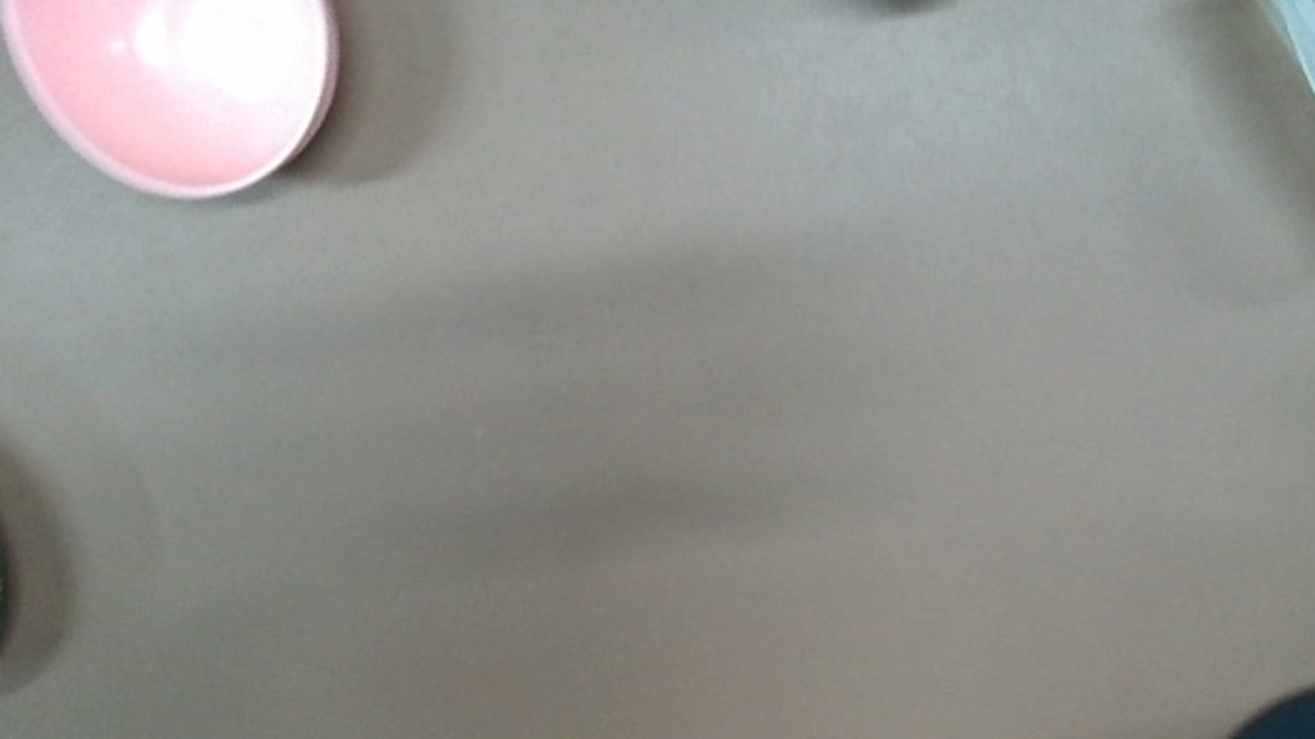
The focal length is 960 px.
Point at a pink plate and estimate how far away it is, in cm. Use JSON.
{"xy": [172, 38], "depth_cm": 44.0}
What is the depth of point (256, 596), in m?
0.551
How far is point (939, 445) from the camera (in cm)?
50.7
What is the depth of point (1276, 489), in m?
0.508
